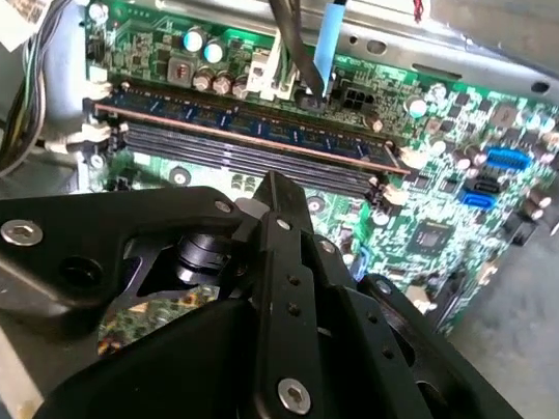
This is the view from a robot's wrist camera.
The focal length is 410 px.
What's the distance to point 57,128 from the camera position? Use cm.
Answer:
Maybe 21.2 cm.
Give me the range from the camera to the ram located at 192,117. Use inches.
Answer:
Its depth is about 6.9 in.
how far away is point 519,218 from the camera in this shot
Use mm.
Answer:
Point 519,218 sits about 227 mm away.
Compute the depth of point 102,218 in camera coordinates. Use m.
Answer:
It's about 0.081 m away.
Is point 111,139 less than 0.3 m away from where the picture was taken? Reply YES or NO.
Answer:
YES
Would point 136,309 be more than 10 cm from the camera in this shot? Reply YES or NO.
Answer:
YES
